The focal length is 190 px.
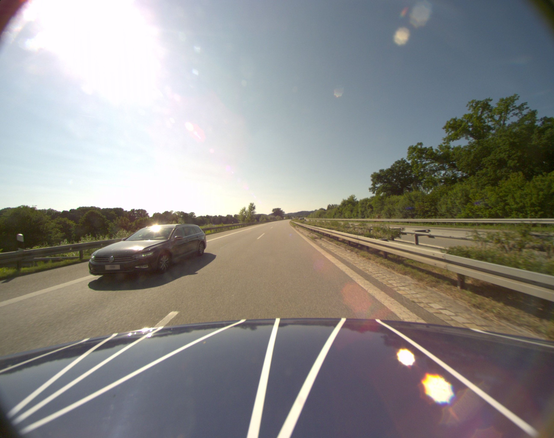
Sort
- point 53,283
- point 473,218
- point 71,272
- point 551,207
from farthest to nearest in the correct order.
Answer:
point 473,218 > point 551,207 > point 71,272 > point 53,283

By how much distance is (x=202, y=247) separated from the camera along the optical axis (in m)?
8.67

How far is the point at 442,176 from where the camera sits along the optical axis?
129ft

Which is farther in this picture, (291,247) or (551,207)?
(551,207)

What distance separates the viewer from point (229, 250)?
1060 centimetres

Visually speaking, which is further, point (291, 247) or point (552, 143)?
point (552, 143)

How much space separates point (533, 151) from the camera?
23668mm

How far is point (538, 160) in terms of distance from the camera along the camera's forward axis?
25.8 meters

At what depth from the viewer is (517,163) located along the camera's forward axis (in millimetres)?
24132

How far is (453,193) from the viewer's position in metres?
21.7

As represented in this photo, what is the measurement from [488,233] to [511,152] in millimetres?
28241

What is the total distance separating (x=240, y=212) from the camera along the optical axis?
213ft

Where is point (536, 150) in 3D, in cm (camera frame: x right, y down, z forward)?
(3131, -858, 2361)

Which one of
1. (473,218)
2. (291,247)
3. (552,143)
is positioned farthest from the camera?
(552,143)

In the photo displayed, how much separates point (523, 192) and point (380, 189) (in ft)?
155

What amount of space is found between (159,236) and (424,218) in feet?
96.3

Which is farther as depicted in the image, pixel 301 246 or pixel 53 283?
pixel 301 246

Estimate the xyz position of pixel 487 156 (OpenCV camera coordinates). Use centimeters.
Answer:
(3292, -1024, 3061)

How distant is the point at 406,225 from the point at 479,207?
6999 millimetres

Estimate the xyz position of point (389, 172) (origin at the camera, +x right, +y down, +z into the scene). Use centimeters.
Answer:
(3510, -1520, 6133)

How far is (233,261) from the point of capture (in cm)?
777

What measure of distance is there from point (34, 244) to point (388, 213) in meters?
74.8

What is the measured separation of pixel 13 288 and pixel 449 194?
31.1 m
